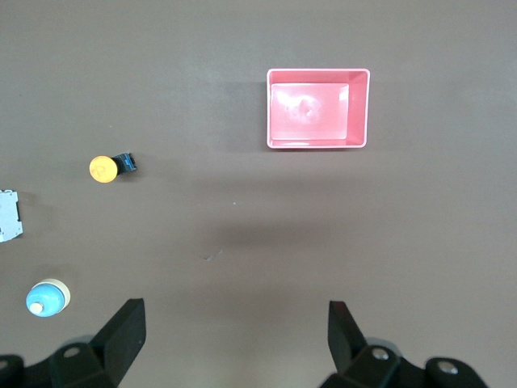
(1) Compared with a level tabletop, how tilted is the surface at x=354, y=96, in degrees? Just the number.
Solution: 84
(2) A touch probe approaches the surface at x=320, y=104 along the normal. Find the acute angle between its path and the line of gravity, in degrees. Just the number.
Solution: 1
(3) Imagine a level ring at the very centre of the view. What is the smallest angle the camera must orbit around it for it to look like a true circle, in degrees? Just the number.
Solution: 11
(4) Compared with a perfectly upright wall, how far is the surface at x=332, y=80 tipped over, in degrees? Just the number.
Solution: 8
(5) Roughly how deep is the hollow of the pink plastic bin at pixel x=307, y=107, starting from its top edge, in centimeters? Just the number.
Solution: 6.8
